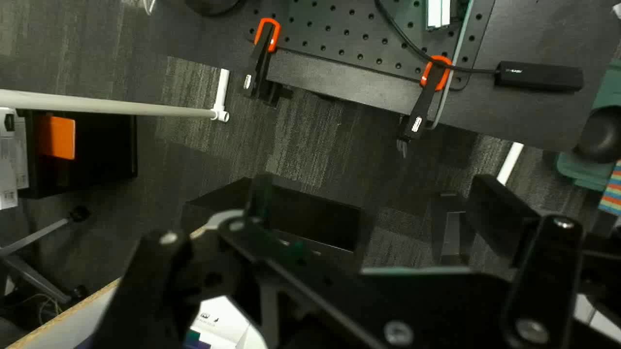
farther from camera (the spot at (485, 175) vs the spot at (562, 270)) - the spot at (485, 175)
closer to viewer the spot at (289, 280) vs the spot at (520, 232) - the spot at (289, 280)
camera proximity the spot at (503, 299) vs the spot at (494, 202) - the spot at (503, 299)
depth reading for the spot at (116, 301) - 8.0 centimetres
